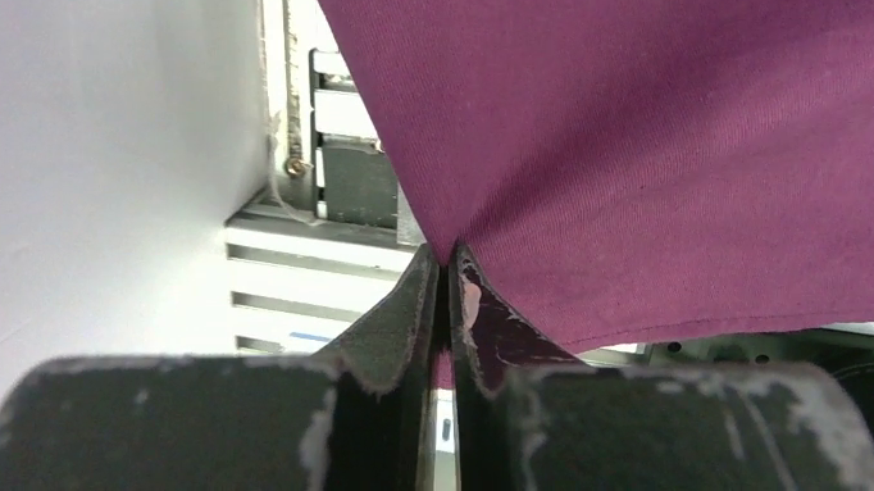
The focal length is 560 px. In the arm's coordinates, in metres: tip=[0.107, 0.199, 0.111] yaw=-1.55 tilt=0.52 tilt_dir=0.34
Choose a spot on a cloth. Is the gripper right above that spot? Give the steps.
Cloth: pixel (668, 68)
Spot straight below the gripper: (458, 216)
Offset right in the picture ~ 0.067 m
Offset up in the picture ~ 0.038 m
Picture right, in the arm's axes = (cos(yaw), sin(yaw)) = (cos(-1.55), sin(-1.55)) = (0.021, -1.000)
Picture up, in the arm's axes = (-sin(yaw), cos(yaw)) = (1.000, 0.021)
Move = offset right * picture right + offset up * picture up = 0.067 * (0.021, -1.000) + 0.038 * (1.000, 0.021) = (0.039, -0.066) m
Target = tip + move = (0.107, 0.199) + (0.039, -0.066) = (0.146, 0.133) m
Distance to move = sqrt(0.039**2 + (-0.066)**2) = 0.077 m
Lined up (within 0.02 m)? 0.077 >= 0.02, so no
